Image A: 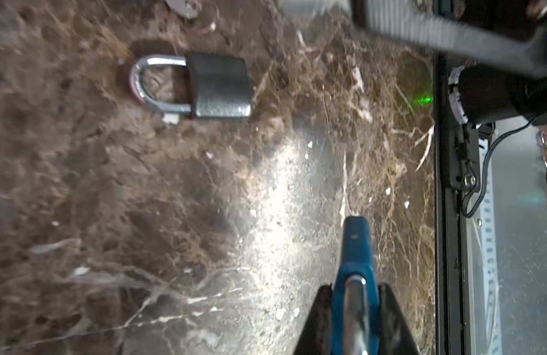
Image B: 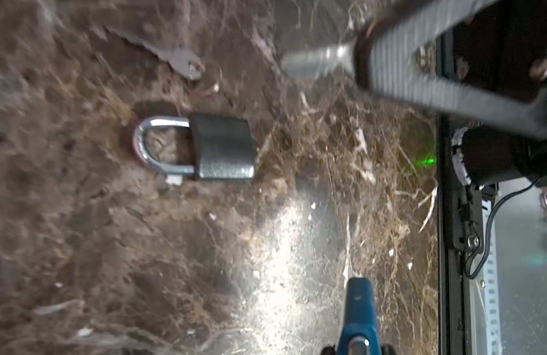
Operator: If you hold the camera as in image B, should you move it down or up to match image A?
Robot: down
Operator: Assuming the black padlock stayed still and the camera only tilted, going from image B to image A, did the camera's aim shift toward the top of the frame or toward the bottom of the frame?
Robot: toward the bottom of the frame
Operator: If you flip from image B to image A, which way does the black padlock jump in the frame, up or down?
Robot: up
